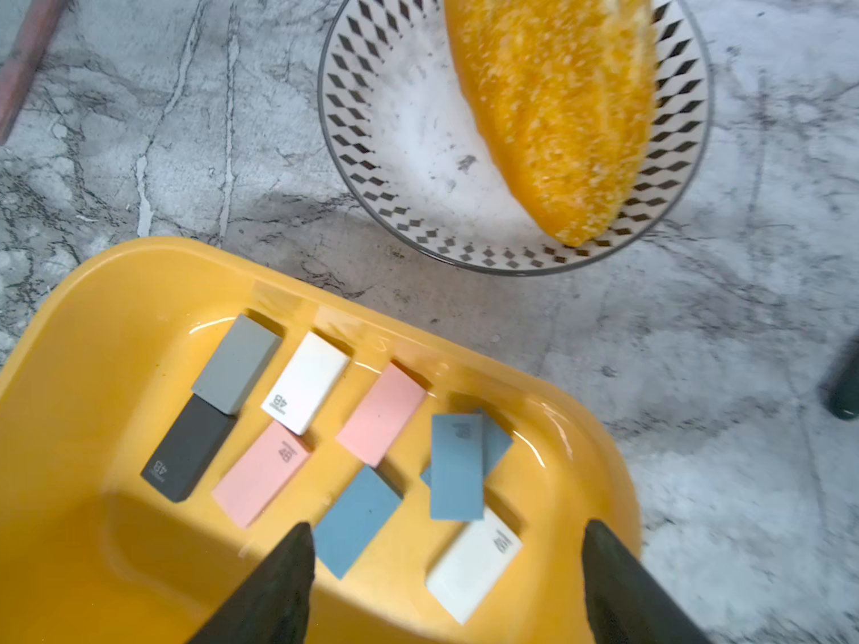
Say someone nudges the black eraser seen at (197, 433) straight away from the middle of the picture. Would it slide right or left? left
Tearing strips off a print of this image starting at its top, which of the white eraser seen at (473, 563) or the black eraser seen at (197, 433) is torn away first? the black eraser
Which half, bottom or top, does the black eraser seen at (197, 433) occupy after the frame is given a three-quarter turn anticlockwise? top
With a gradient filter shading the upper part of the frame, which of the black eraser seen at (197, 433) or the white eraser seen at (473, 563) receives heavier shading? the black eraser
